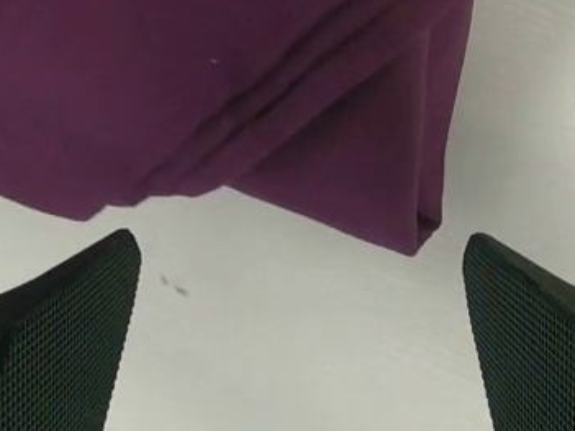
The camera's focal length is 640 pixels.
Depth reading at the spot at [477, 61]? Measure in mm. Tell me briefly.
Answer:
Measured from the camera, the spot at [477, 61] is 200 millimetres away.
Depth reading at the spot at [95, 146]? Measure in mm. Tell me briefly.
Answer:
Measured from the camera, the spot at [95, 146] is 195 millimetres away.
Depth reading at the spot at [199, 41]? Measure in mm. Tell me briefly.
Answer:
Measured from the camera, the spot at [199, 41] is 170 millimetres away.
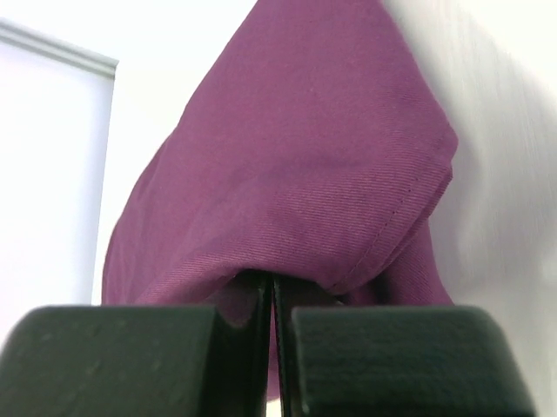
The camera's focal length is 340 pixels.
Depth reading at the spot at [62, 244]? Measure in mm. Tell me briefly.
Answer:
Measured from the camera, the spot at [62, 244] is 627 millimetres away.
Depth reading at the spot at [295, 95]? Measure in mm. Tell me briefly.
Answer:
Measured from the camera, the spot at [295, 95] is 137 millimetres away.
Depth reading at the spot at [348, 72]? Measure in mm. Tell me briefly.
Answer:
Measured from the camera, the spot at [348, 72] is 122 millimetres away.
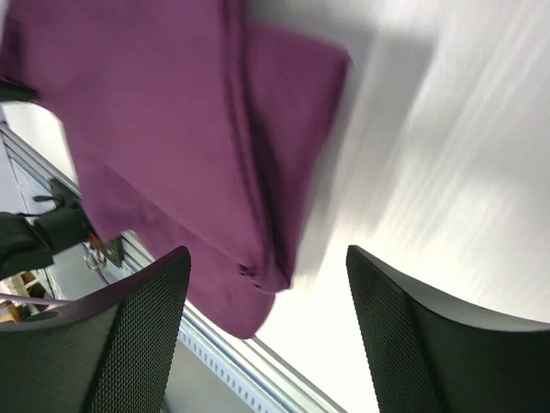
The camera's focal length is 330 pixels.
Depth reading at the spot at [118, 285]? Measure in mm. Tell me briefly.
Answer:
Measured from the camera, the spot at [118, 285] is 97 millimetres away.
Depth reading at the spot at [154, 336]? Measure in mm. Tell me briefly.
Answer:
Measured from the camera, the spot at [154, 336] is 103 millimetres away.
Depth reading at the spot at [87, 337]? Measure in mm. Tell me briefly.
Answer:
Measured from the camera, the spot at [87, 337] is 66 millimetres away.
